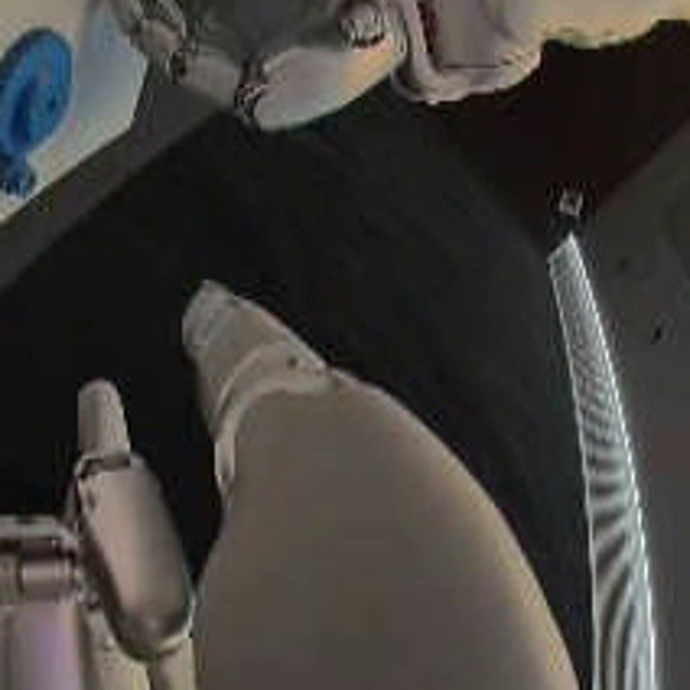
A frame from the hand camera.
* **camera range to the surface at (600, 590):** 6 feet
* **the surface at (567, 532) depth (from camera):** 6 feet
* **distance the surface at (82, 135) to the surface at (577, 561):** 8 feet
* **the surface at (577, 561) depth value:** 6 feet
